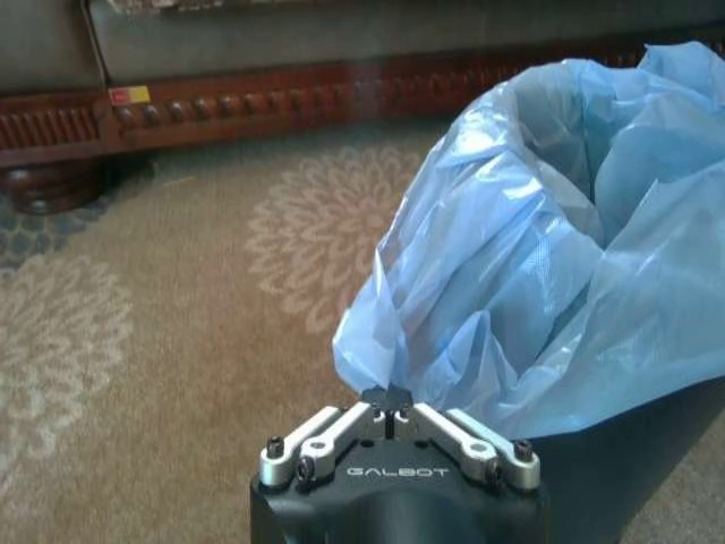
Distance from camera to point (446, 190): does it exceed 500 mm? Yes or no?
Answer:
no
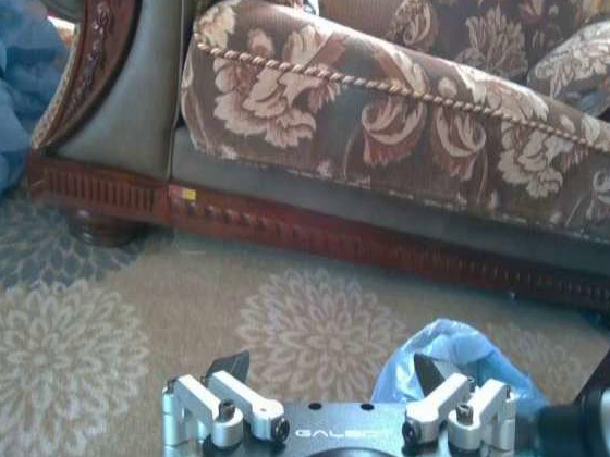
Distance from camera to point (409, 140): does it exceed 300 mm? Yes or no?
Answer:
yes
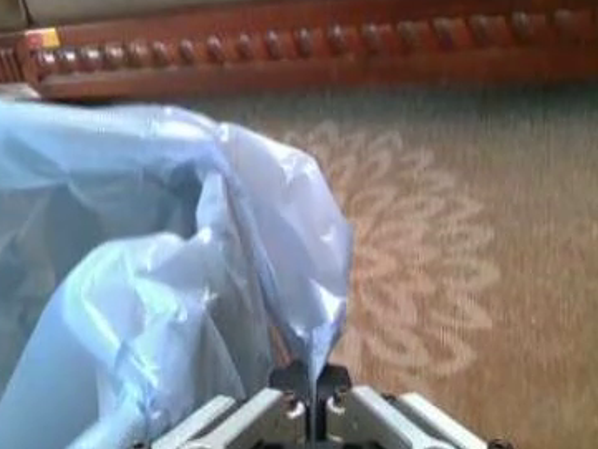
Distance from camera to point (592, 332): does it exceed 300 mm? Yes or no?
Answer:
yes
